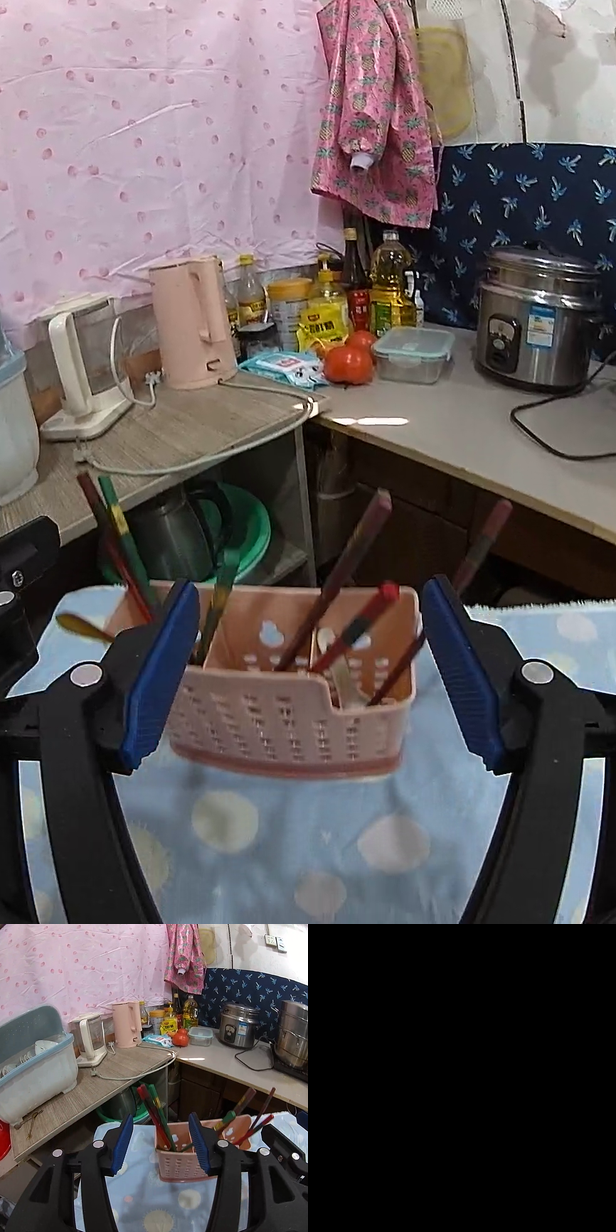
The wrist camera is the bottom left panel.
Q: How much distance separates the camera from the spot at pixel (81, 1077)? Roughly is fine.
A: Roughly 546 millimeters
Q: I want to know how far the table at (190, 1059) is from the camera. Roughly is fine.
A: Roughly 677 millimeters
Q: Which of the two, the rice cooker at (237, 1026) or the spot at pixel (166, 1023), is further from the camera?
A: The spot at pixel (166, 1023)
Q: How far is the spot at pixel (81, 1013) away from the rice cooker at (237, 1026)? Roughly is fine.
A: Roughly 832 millimeters
